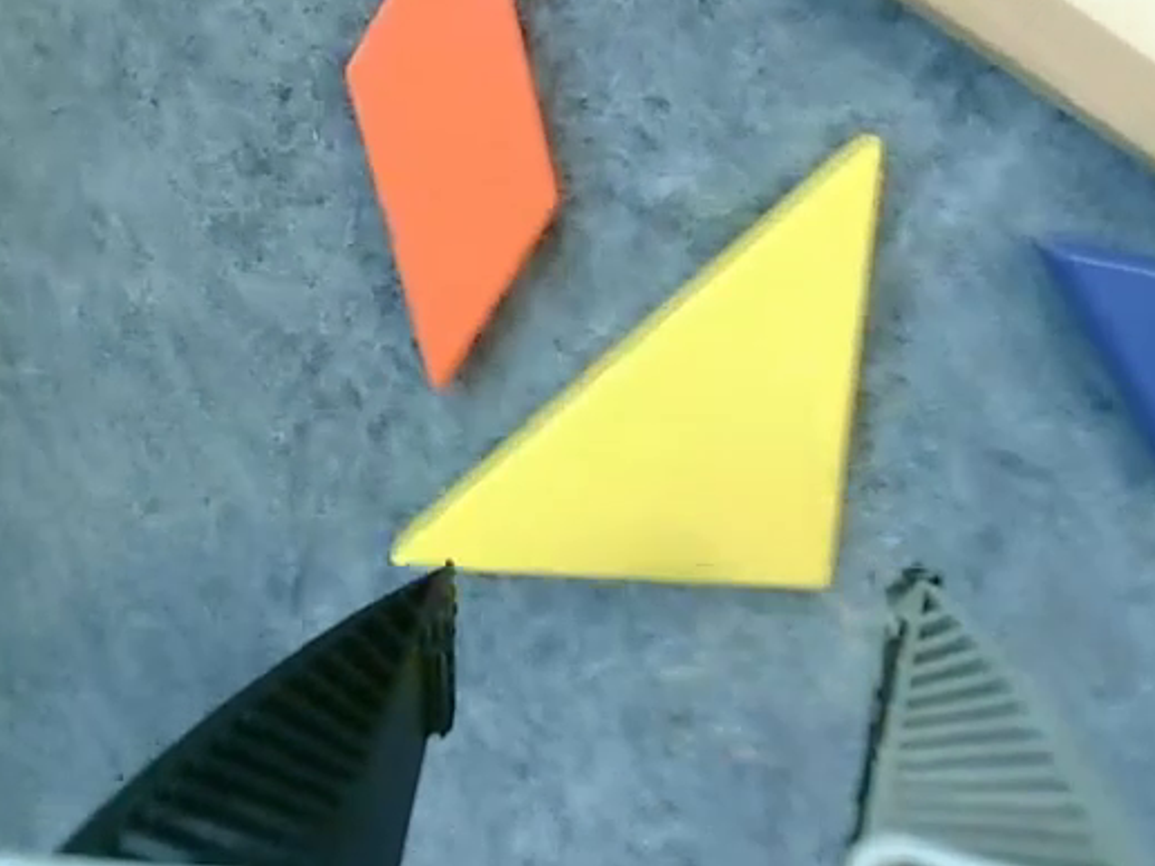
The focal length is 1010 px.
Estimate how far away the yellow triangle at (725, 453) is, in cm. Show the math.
Actual size ≈ 5.3 cm
Opposite edges: (626, 339), (830, 573)
Apparent size = √((830 − 626)² + (573 − 339)²) = 310 px
Depth = focal length × actual size ÷ apparent size = 1010 × 5.3 ÷ 310 = 17.3 cm
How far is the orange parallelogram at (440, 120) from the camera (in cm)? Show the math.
Actual size ≈ 2.6 cm
Opposite edges: (363, 139), (535, 99)
Apparent size = √((535 − 363)² + (139 − 99)²) = 177 px
Depth = focal length × actual size ÷ apparent size = 1010 × 2.6 ÷ 177 = 14.8 cm
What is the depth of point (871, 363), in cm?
16.0
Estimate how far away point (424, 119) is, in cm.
14.7
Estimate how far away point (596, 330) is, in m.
0.16
